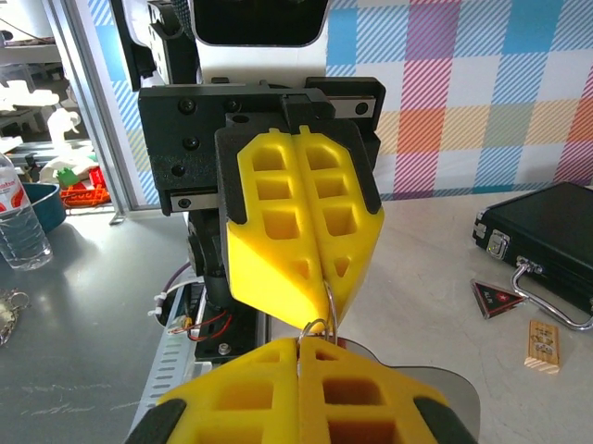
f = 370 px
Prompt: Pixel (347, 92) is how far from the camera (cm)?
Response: The camera is 15.6 cm from pixel (347, 92).

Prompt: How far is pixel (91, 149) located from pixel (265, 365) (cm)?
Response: Looks like 115.8 cm.

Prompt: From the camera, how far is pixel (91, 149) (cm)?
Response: That's 104.9 cm.

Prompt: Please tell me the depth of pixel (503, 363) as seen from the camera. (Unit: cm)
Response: The camera is 38.7 cm from pixel (503, 363).

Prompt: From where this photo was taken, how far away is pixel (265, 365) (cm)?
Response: Around 7.5 cm.

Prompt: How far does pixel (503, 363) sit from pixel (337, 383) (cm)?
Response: It's about 40.2 cm.

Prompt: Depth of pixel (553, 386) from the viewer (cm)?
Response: The depth is 36.1 cm.

